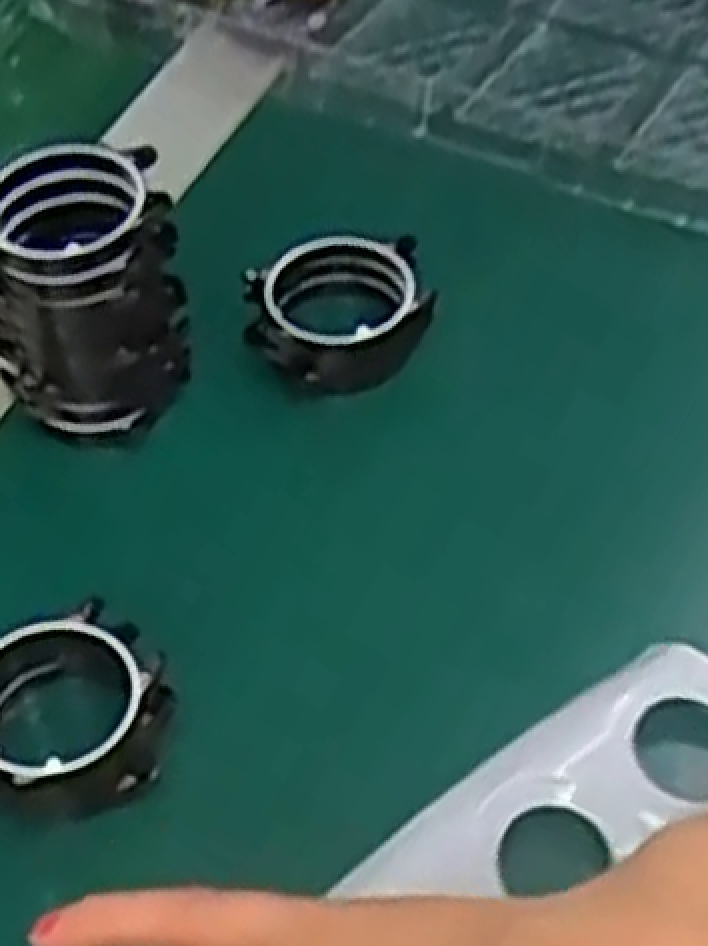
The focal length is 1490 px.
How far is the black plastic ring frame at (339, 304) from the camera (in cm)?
45.9
